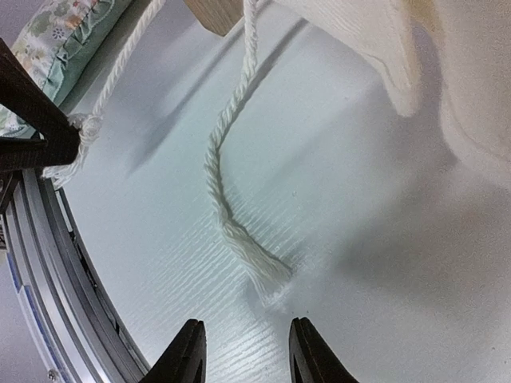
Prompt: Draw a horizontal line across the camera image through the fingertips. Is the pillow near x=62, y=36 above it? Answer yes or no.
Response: yes

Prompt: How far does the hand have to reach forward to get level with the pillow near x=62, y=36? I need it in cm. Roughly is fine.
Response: 14 cm

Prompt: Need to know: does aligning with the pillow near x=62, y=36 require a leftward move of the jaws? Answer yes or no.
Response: yes

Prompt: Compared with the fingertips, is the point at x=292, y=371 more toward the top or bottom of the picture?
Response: bottom

